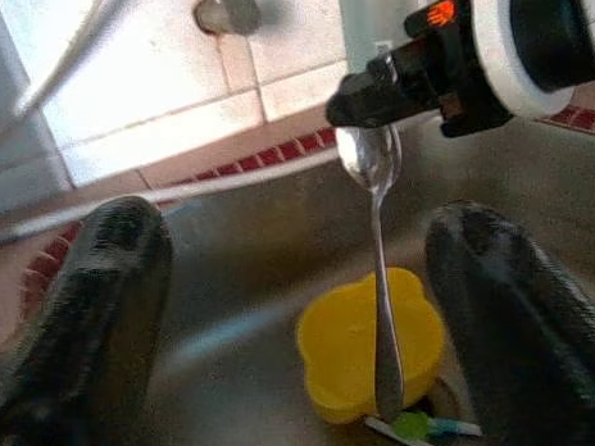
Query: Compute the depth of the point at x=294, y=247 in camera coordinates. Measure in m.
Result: About 0.459 m.
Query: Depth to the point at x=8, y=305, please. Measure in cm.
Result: It's about 30.1 cm away.
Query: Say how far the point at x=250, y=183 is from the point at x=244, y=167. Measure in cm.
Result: 1.8 cm or so.
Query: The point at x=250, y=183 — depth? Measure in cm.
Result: Close to 41.4 cm.
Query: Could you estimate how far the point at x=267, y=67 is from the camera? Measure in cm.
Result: 48.5 cm from the camera.
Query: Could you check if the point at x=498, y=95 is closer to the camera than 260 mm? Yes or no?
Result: yes
